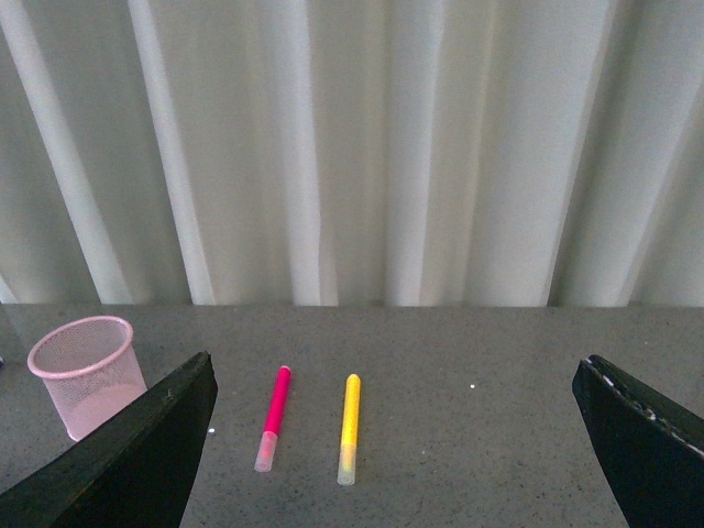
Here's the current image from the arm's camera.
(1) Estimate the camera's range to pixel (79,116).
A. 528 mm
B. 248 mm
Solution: A. 528 mm
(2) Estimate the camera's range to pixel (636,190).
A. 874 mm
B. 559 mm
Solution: B. 559 mm
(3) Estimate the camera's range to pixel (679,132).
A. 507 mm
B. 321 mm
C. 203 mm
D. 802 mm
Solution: A. 507 mm
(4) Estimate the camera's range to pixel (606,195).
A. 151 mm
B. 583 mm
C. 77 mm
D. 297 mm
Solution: B. 583 mm
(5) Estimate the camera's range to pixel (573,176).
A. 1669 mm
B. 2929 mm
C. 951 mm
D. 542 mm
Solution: D. 542 mm
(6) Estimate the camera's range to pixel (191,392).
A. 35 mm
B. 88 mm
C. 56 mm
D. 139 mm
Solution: B. 88 mm
